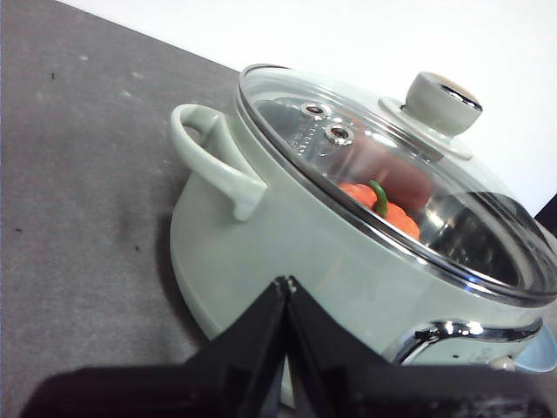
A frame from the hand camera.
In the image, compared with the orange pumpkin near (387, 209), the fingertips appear lower.
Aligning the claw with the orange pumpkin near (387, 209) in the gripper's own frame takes 76 mm right and 30 mm down.
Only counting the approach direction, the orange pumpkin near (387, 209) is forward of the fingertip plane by 158 mm.
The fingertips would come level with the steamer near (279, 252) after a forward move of 57 mm.
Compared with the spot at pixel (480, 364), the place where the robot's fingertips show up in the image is higher.
